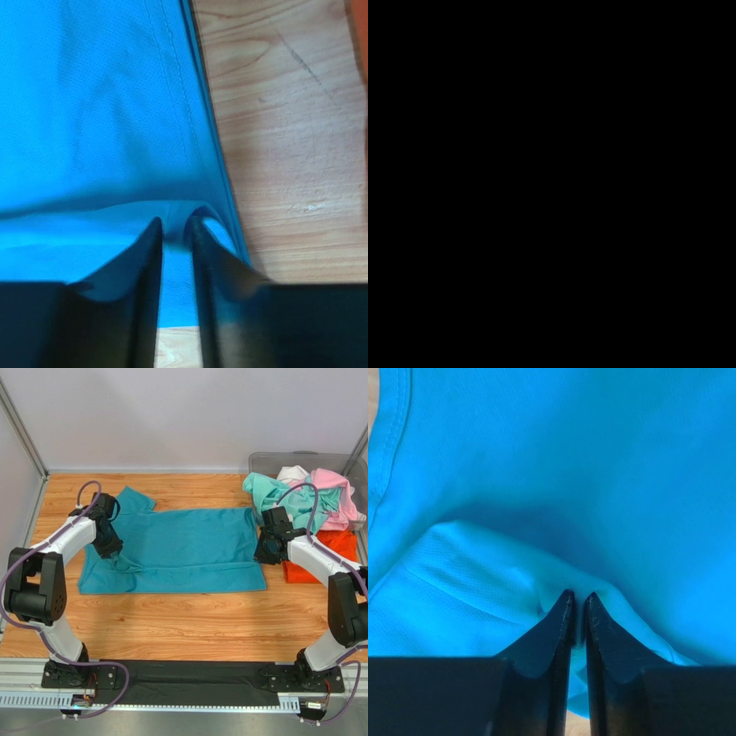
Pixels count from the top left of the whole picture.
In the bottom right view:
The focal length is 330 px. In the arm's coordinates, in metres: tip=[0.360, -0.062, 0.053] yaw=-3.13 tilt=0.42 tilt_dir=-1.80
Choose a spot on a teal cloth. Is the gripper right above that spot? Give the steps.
Teal cloth: pixel (709, 483)
Going straight down, the gripper lands at: (571, 554)
Error right in the picture ≈ 0.074 m
Error up in the picture ≈ 0.039 m
Picture right, in the arm's axes = (cos(yaw), sin(yaw)) = (cos(-3.13), sin(-3.13)) = (-1.000, -0.012)
Picture up, in the arm's axes = (-sin(yaw), cos(yaw)) = (0.012, -1.000)
Move = error right × picture right + error up × picture up = 0.074 × (-1.000, -0.012) + 0.039 × (0.012, -1.000) = (-0.074, -0.040) m
Goal = tip + move = (0.360, -0.062) + (-0.074, -0.040) = (0.286, -0.102) m
Distance to move = √((-0.074)² + (-0.040)²) = 0.084 m
Lined up (within 0.02 m)? 0.084 ≥ 0.02, so no
